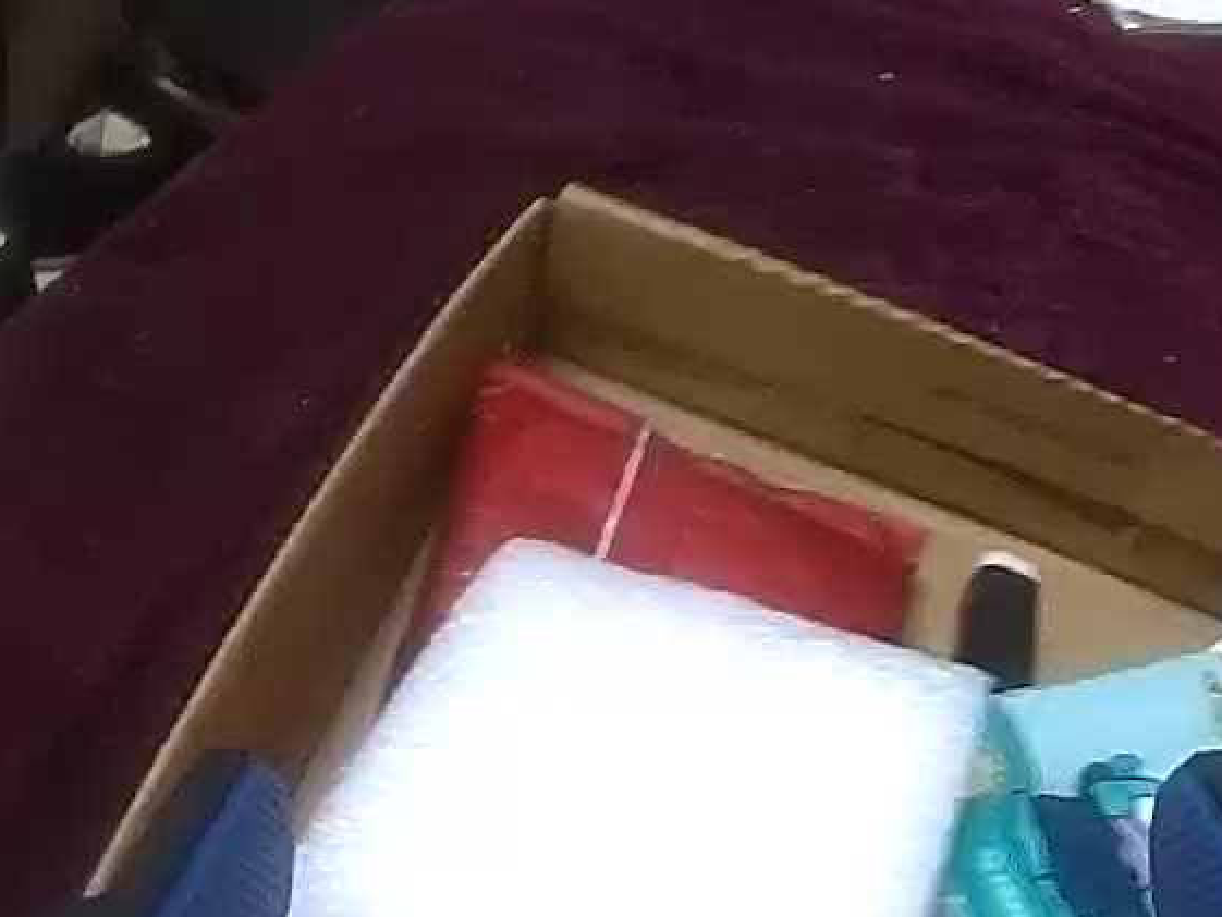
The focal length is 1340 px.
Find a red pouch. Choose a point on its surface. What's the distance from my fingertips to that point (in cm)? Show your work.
Where the fingertips would meet: at (720, 750), depth ≈ 13.1 cm
Red pouch: at (565, 465), depth ≈ 21.7 cm
Forward = object depth - fingertip depth = 21.7 - 13.1 = 8.6 cm
Right of the fingertips ≈ -2.5 cm
Down from the fingertips ≈ -2.4 cm
Distance = sqrt(forward^2 + right^2 + down^2) = sqrt(8.6^2 + (-2.5)^2 + (-2.4)^2) = 9.3 cm
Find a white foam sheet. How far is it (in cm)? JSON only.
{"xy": [613, 889], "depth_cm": 14.2}
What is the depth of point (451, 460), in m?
0.221
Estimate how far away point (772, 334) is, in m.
0.252
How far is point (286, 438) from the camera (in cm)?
22.8
